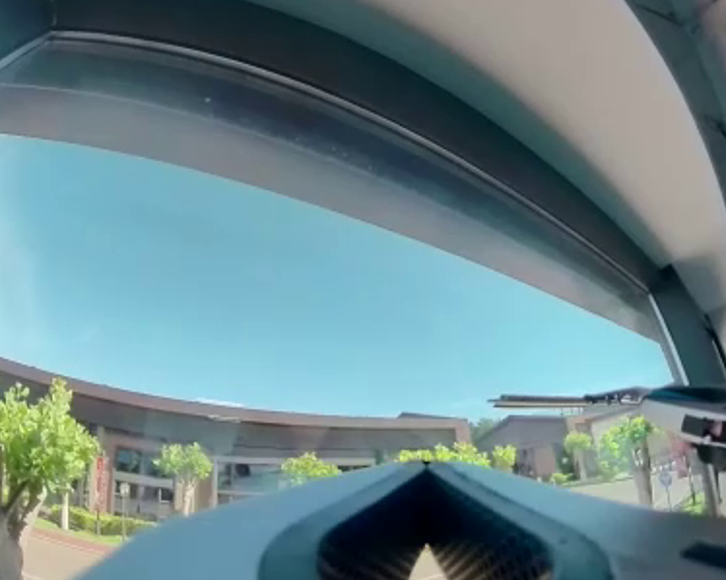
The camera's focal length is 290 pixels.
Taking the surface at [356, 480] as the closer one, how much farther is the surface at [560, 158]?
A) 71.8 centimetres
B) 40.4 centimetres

B

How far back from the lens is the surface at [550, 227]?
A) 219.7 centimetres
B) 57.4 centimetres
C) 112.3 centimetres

B

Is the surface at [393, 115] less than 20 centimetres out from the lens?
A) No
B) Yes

A

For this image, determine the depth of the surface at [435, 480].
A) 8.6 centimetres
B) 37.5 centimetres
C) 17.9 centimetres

A

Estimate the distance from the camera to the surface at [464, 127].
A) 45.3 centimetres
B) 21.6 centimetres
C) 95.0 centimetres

A

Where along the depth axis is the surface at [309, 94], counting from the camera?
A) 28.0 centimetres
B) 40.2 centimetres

B

